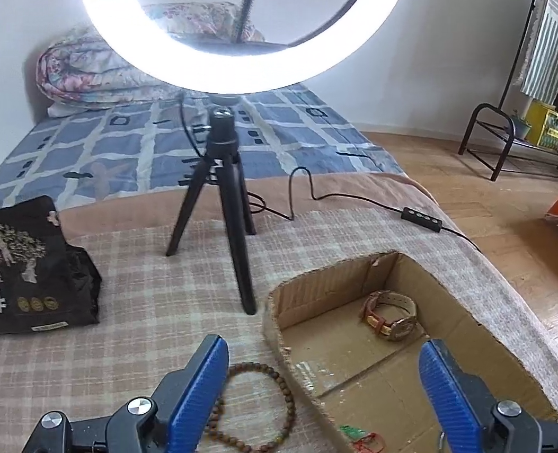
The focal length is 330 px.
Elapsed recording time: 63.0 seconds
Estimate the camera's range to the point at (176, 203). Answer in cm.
About 48.1cm.

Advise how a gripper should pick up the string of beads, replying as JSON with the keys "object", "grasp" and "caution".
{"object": "string of beads", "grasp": "pinch a section of the strand gently from above and lift slowly", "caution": "avoid pulling hard, as the strand could snap or snag"}

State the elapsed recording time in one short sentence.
The elapsed recording time is 63.0 seconds.

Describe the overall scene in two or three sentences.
A lit ring light on a black tripod stands on a surface covered with checked fabric, with a blue patterned bed cover and bunched-up bedding behind it. In front are an open cardboard box holding a watch, a loop of brown beads and a dark printed bag, with two blue-padded gripper fingers at the bottom edge. A wooden floor and a dark metal rack can be seen on the right.

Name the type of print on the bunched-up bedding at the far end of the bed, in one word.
Floral

